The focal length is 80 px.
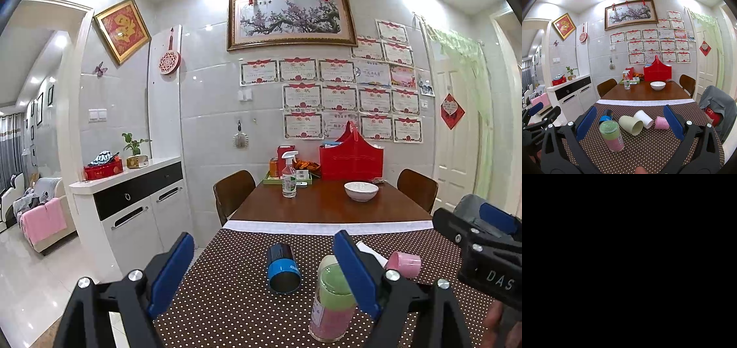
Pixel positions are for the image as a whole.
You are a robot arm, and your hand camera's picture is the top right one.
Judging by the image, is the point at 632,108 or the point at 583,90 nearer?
the point at 632,108

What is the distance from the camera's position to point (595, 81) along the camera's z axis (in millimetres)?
1652

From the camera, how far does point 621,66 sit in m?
1.441

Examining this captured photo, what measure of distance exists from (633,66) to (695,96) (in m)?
1.428

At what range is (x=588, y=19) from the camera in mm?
1272

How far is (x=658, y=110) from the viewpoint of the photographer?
503mm

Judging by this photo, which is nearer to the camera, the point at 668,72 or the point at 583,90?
the point at 668,72

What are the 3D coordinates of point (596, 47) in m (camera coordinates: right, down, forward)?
(-0.669, -0.703, 1.441)

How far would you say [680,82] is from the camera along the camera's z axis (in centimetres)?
111.2

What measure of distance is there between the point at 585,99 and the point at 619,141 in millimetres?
1441

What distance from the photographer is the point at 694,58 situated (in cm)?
111.1

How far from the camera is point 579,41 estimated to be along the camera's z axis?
1.434 m

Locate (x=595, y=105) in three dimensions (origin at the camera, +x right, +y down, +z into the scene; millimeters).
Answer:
(-291, 190, 644)

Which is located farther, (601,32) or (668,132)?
(601,32)

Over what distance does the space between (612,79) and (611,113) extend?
0.856 metres

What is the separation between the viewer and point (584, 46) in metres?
1.451

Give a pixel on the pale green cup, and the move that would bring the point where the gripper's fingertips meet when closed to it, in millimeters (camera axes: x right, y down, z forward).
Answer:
(631, 125), offset (7, 143, 188)

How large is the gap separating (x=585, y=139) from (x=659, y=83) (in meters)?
0.889

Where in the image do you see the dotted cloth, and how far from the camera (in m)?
(649,144), 0.270 m
